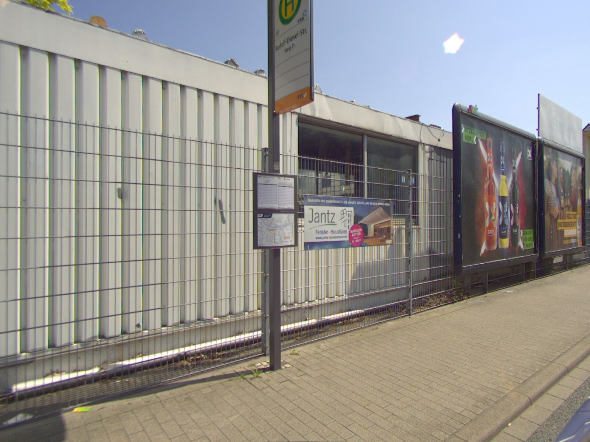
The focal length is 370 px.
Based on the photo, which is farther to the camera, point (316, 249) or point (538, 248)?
point (538, 248)

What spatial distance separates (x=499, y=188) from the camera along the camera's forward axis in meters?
7.08

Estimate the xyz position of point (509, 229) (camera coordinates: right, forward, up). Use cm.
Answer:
(432, 726, -17)

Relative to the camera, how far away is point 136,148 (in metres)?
3.51

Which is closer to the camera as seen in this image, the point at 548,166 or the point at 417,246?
the point at 417,246

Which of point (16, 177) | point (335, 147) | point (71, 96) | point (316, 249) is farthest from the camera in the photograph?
point (335, 147)

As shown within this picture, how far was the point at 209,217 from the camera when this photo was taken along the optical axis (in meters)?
3.88

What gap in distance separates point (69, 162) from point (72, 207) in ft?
1.20

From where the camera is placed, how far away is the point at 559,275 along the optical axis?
8898 mm

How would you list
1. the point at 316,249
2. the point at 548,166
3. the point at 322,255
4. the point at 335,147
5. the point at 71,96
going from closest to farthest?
the point at 71,96 < the point at 316,249 < the point at 322,255 < the point at 335,147 < the point at 548,166

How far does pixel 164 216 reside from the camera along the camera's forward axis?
364cm

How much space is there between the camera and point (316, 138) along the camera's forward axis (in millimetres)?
7497

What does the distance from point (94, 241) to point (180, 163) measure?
1.00 metres

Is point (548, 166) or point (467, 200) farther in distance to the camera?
point (548, 166)

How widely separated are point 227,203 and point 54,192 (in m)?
1.57

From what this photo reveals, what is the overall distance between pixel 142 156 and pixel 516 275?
7820mm

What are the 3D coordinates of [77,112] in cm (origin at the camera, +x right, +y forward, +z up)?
(-190, 325, 91)

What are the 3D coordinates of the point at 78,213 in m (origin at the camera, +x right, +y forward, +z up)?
(-1.82, 3.15, 0.06)

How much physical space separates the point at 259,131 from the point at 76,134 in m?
1.66

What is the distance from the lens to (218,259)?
399 cm

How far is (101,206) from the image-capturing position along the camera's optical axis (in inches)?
126

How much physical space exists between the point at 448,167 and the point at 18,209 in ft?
21.7

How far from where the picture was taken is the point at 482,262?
646 centimetres
